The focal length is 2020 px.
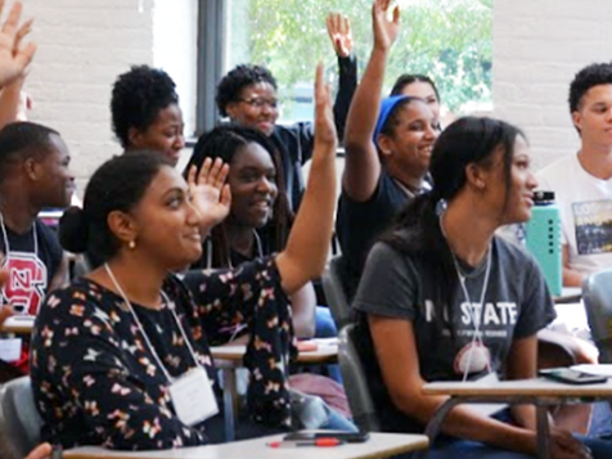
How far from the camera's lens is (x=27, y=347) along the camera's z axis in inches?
179

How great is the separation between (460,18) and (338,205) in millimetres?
1704

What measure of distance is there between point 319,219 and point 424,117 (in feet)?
6.44

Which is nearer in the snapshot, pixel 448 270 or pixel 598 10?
pixel 448 270

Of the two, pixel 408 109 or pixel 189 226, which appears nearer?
pixel 189 226

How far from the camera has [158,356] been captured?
3479 millimetres

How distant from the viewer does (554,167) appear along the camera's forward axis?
635cm

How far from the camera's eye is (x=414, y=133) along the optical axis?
5674 mm

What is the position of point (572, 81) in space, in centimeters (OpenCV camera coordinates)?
(87, -48, 657)

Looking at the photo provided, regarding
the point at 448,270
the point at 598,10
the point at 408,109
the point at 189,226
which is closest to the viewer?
the point at 189,226

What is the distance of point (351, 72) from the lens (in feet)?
20.8

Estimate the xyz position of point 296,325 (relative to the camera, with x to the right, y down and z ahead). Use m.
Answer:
(-0.02, 0.24, 5.06)

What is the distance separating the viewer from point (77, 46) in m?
7.61

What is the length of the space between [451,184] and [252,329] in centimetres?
80

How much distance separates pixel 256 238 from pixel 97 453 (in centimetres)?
207

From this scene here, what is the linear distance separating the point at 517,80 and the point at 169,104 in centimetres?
159

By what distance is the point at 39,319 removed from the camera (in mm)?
3426

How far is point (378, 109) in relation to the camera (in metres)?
5.51

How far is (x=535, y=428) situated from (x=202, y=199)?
0.84m

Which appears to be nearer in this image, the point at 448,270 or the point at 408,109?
the point at 448,270

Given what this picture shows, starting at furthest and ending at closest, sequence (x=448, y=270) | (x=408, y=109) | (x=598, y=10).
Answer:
(x=598, y=10), (x=408, y=109), (x=448, y=270)

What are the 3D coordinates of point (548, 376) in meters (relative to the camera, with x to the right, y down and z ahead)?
(0.48, 0.29, 4.04)

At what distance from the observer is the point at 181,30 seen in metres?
7.65
